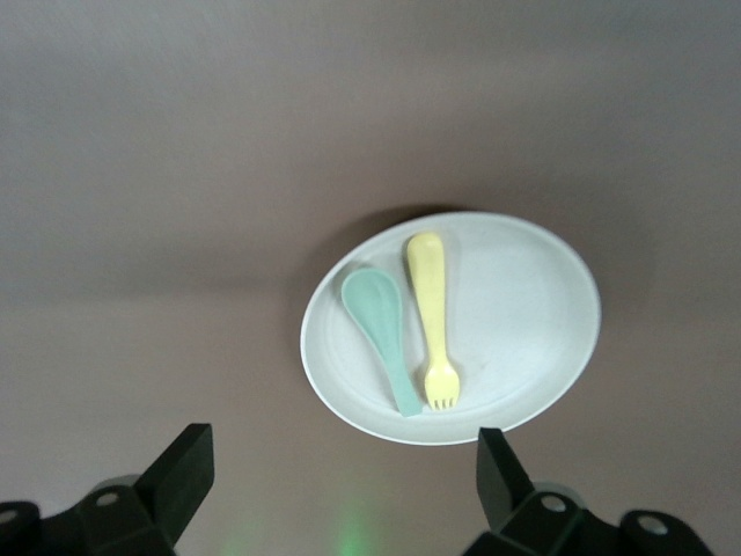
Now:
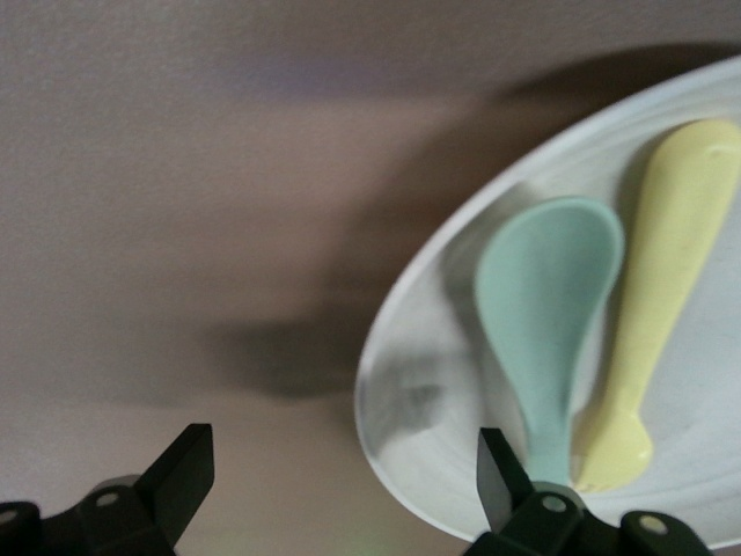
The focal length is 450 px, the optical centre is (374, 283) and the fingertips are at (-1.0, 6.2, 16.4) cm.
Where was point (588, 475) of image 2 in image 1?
[430, 395]
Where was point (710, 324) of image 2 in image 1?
[466, 313]
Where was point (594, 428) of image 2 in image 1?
[427, 369]
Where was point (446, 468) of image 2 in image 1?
[360, 398]
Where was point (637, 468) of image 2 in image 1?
[455, 390]
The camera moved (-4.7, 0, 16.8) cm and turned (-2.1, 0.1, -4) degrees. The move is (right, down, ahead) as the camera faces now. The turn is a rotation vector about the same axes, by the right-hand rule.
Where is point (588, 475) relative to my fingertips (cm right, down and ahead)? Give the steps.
Same point in image 1: (430, 395)
Lens distortion: small
Without the rotation = (430, 395) rotated by (2.1, -0.1, 4) degrees = (421, 381)
Disparity in x = 421 − 588 = -167 px
Pixels from centre = 421 − 374 = 47 px
Depth = (focal length × move right − pixels from centre × move ahead) / disparity = (450 × (-4.7) − 47 × 16.8) / (-167) = (-2115 − 789.6) / (-167) = -2904.6 / (-167) = 17.4 cm
Right of the camera = (x − centre x) × depth / focal length = (588 − 374) × 17.4 / 450 = 8.3 cm
Down from the camera = (y − centre y) × depth / focal length = (475 − 283) × 17.4 / 450 = 7.4 cm
From the fingertips = (right, down, depth) − fingertips = (8.3, 7.4, 17.4) − (-1.0, 6.2, 16.4) = (9.3, 1.2, 1.0) cm
Between the fingers? no
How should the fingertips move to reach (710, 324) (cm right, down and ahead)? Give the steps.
Same point in image 1: (466, 313)
Lens distortion: small
Without the rotation = (466, 313) rotated by (2.1, -0.1, 4) degrees = (463, 303)
Disparity in x = 463 − 710 = -247 px
Pixels from centre = 463 − 374 = 89 px
Depth = (focal length × move right − pixels from centre × move ahead) / disparity = (450 × (-4.7) − 89 × 16.8) / (-247) = (-2115 − 1495.2) / (-247) = -3610.2 / (-247) = 14.6 cm
Right of the camera = (x − centre x) × depth / focal length = (710 − 374) × 14.6 / 450 = 10.9 cm
Down from the camera = (y − centre y) × depth / focal length = (324 − 283) × 14.6 / 450 = 1.3 cm
From the fingertips = (right, down, depth) − fingertips = (10.9, 1.3, 14.6) − (-1.0, 6.2, 16.4) = (11.9, -4.9, -1.8) cm
Between the fingers? no
